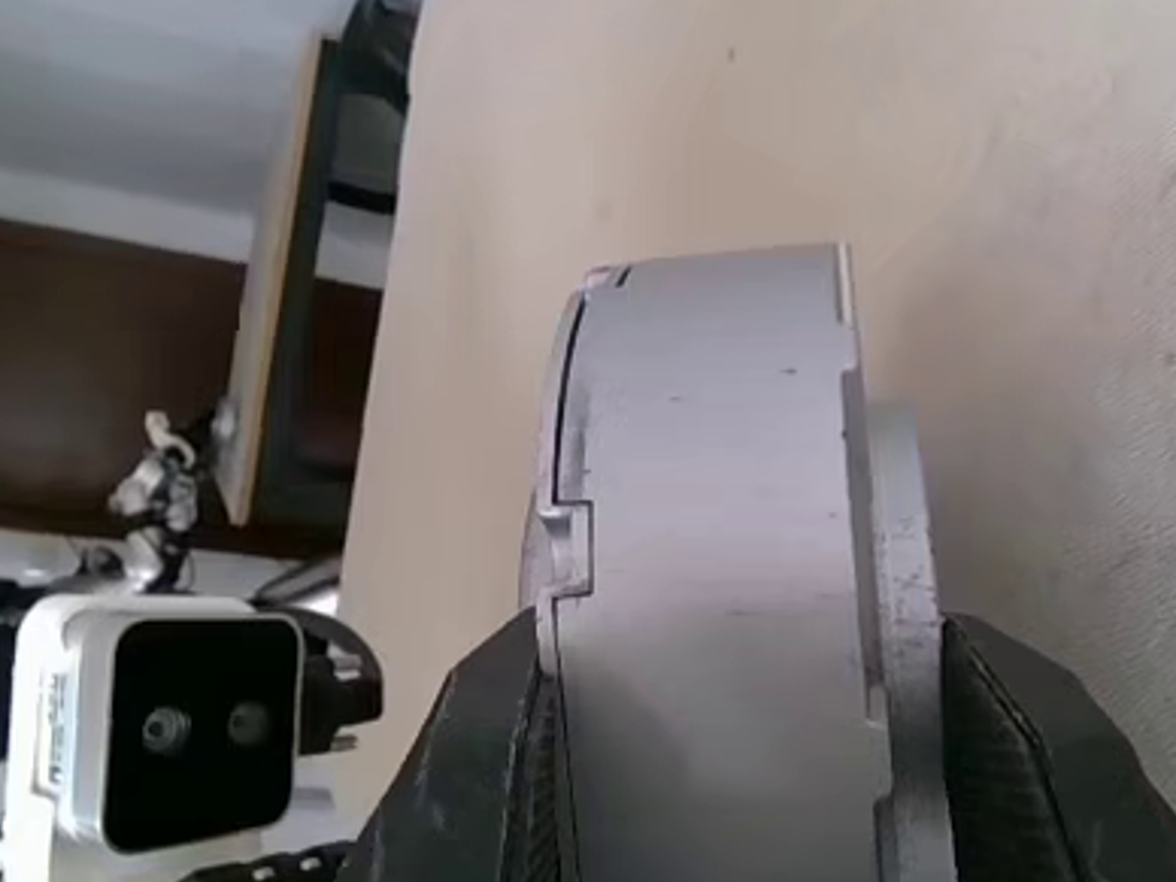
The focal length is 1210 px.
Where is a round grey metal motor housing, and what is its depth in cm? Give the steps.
Location: (731, 595)
Edge pixels: (563, 707), (934, 672)
Size in pixels = √((934 - 563)² + (707 - 672)²) = 373 px
Real size ≈ 2.9 cm
Distance = focal length · real size / size in pixels = 1210 · 2.9 / 373 = 9.4 cm
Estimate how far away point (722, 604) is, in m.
0.089
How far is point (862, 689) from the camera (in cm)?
8.5
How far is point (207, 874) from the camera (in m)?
0.185
